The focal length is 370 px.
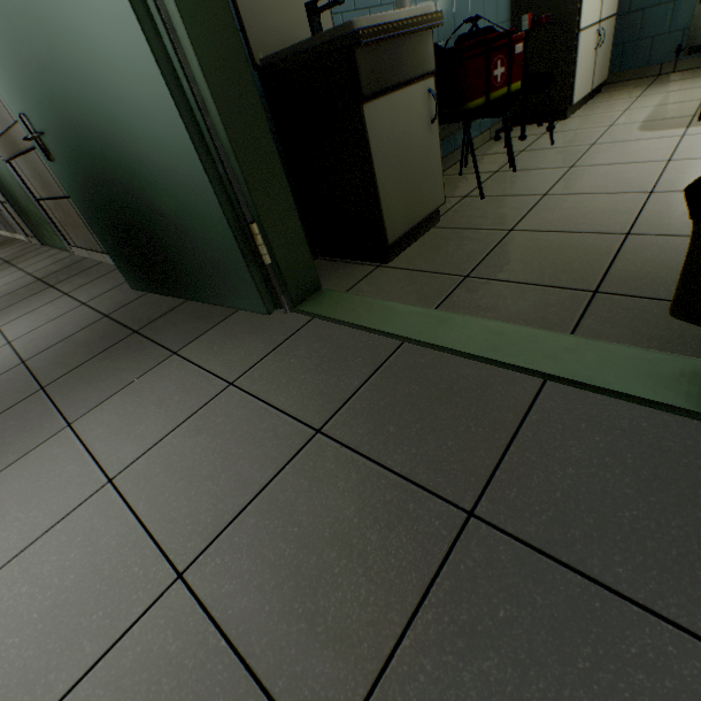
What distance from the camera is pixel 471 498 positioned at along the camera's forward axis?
2.82 ft

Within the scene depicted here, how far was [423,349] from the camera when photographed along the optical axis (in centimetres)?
133

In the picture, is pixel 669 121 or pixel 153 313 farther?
pixel 669 121

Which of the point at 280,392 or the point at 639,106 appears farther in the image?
the point at 639,106

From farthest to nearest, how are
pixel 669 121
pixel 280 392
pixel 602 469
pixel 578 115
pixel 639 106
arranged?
pixel 578 115 > pixel 639 106 > pixel 669 121 > pixel 280 392 > pixel 602 469

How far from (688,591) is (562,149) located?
305 cm

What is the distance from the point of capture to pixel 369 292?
1.77 meters

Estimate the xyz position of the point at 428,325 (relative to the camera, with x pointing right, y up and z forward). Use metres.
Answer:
(0.29, 0.09, 1.39)

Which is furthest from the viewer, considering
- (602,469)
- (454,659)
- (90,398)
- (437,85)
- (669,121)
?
(669,121)

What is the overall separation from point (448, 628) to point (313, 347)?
1044 mm

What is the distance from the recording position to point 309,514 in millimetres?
929

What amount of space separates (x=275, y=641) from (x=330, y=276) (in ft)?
5.35

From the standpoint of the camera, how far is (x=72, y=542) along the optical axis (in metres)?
1.04

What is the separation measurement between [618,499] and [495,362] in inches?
19.2

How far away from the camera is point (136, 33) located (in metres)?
1.17

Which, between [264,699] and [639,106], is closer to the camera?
[264,699]

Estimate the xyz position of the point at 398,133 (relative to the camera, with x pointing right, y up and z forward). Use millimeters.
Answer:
(222, 1010, 1723)

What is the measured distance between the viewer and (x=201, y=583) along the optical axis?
2.81 ft

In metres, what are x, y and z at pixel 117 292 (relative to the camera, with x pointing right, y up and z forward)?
(-1.72, 0.43, 2.72)

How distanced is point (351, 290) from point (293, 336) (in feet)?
1.33

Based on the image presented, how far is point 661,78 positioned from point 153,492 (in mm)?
5718

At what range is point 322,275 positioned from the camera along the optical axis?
6.76 feet

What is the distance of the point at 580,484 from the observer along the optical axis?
825mm
